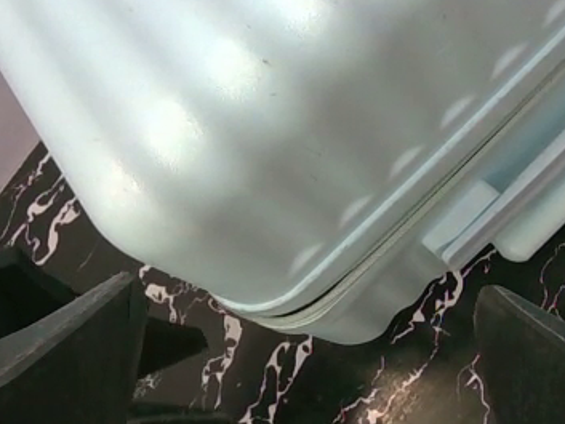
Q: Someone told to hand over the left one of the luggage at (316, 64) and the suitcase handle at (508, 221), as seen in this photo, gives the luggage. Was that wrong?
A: no
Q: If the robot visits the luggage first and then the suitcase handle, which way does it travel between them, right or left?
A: right
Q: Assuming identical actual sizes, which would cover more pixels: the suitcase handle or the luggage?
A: the luggage
